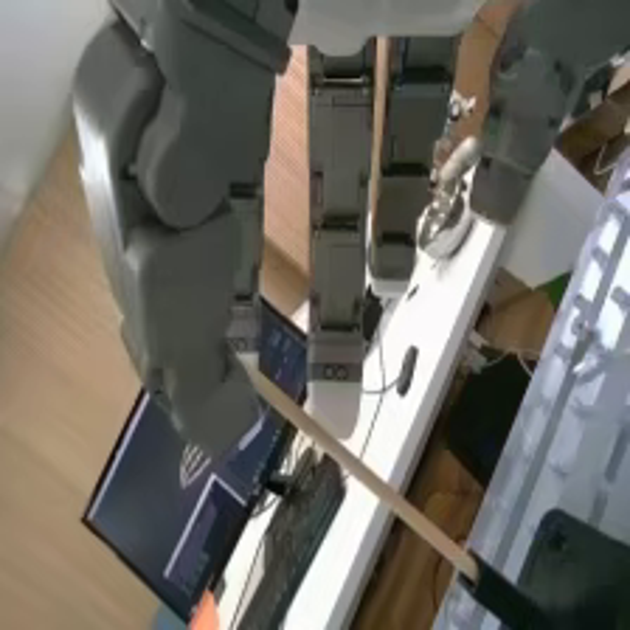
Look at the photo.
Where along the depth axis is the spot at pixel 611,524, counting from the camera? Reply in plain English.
As far as I can tell, the spot at pixel 611,524 is 0.6 ft from the camera.

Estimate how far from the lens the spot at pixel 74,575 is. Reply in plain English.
In this image, the depth of the spot at pixel 74,575 is roughly 7.8 ft.

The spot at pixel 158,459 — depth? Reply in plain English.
The spot at pixel 158,459 is at a depth of 2.8 ft.

